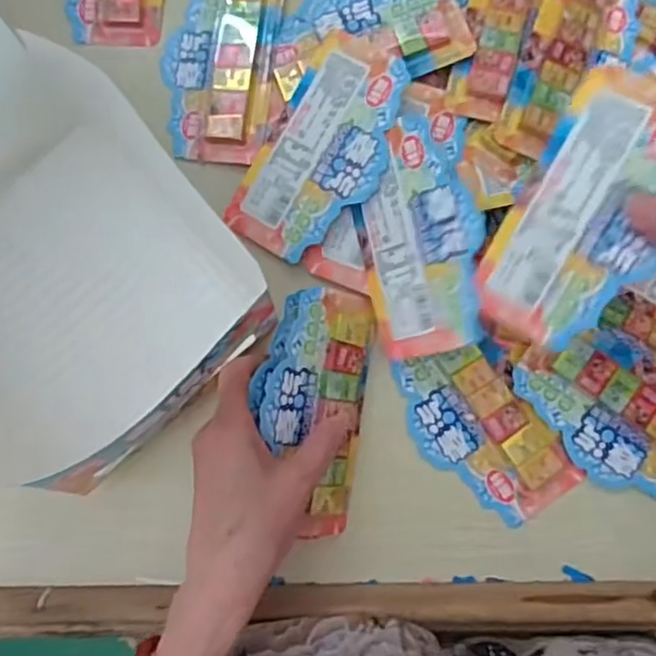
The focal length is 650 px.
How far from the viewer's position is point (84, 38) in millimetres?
432

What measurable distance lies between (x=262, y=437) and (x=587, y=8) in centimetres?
35.2

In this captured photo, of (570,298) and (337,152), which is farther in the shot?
(337,152)

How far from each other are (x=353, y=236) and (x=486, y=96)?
126 millimetres

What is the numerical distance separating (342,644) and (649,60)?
428mm

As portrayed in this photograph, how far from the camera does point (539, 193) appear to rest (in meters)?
0.36

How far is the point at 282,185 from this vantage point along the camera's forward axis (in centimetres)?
41.7

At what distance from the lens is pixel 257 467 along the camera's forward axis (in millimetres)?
341

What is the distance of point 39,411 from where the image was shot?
0.42 meters

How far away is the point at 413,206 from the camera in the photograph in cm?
40.1

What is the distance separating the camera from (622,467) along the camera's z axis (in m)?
0.43

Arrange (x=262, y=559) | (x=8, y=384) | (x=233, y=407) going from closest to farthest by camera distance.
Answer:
(x=262, y=559) < (x=233, y=407) < (x=8, y=384)

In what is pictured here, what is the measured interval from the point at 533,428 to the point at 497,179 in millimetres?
160

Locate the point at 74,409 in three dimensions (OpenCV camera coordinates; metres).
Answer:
(-0.170, 0.054, 0.429)

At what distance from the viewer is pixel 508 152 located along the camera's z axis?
1.380 feet

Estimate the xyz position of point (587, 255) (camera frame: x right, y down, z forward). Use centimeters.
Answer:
(13.9, -4.0, 35.7)

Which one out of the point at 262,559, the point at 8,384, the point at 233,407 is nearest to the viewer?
the point at 262,559

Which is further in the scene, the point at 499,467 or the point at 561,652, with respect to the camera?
the point at 499,467

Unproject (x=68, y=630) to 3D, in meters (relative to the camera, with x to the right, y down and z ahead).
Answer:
(-0.154, 0.177, 0.387)

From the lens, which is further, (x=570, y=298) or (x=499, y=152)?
(x=499, y=152)

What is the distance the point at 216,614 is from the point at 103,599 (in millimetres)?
123

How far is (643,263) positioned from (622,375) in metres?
0.10

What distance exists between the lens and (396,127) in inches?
15.80
